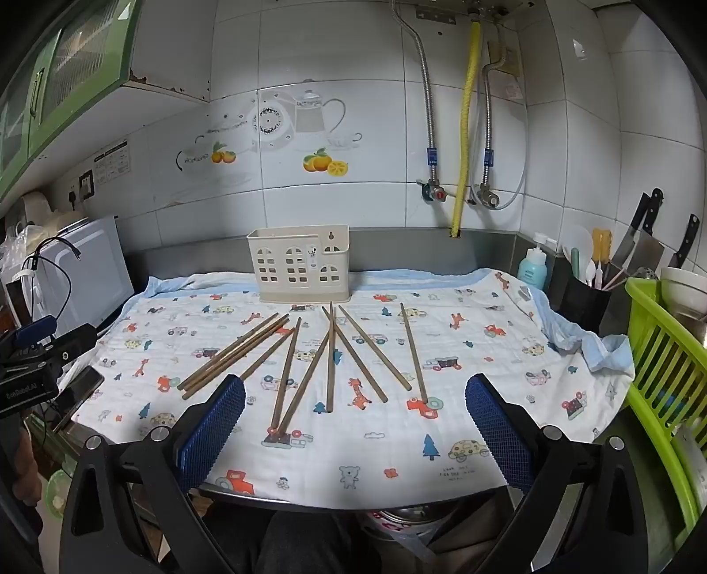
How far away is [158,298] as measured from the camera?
0.586 m

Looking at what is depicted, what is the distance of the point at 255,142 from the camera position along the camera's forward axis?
0.517m

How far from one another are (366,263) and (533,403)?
0.470 m

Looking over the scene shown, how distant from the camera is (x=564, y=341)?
35.9 cm

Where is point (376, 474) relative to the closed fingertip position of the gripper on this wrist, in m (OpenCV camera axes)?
(0.023, 0.140, 0.105)

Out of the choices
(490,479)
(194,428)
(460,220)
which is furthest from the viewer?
(460,220)

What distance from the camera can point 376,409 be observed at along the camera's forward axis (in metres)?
0.313

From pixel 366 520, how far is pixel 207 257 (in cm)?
77.8

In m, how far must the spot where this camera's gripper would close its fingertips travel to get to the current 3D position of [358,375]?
0.247

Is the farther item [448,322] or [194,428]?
[448,322]

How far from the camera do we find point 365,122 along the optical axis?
0.507 m

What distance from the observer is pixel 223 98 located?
452 mm

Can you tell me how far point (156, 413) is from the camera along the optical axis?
284 millimetres

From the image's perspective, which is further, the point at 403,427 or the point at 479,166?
the point at 479,166

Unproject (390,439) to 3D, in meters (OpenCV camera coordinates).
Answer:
(0.042, 0.154, 0.272)

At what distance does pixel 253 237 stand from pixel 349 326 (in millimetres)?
247

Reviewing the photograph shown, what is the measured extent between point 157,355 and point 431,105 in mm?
728

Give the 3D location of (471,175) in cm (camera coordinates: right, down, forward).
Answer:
(28.1, -29.6, 55.2)

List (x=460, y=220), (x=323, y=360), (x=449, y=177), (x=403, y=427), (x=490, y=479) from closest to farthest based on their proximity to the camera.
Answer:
(x=490, y=479) → (x=403, y=427) → (x=323, y=360) → (x=449, y=177) → (x=460, y=220)

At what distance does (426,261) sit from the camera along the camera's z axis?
64.4cm

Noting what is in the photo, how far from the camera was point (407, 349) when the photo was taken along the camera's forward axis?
0.411 m

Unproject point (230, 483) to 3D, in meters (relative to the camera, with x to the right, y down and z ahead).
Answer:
(-0.128, 0.191, 0.215)

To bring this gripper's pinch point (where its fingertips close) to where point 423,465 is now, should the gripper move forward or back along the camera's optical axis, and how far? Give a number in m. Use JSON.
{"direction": "forward", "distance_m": 0.109}

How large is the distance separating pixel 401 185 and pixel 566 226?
0.391 meters

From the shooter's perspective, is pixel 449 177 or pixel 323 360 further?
pixel 449 177

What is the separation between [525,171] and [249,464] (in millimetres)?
811

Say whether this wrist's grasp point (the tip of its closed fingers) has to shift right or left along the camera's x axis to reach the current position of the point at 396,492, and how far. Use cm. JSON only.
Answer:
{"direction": "right", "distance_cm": 4.1}
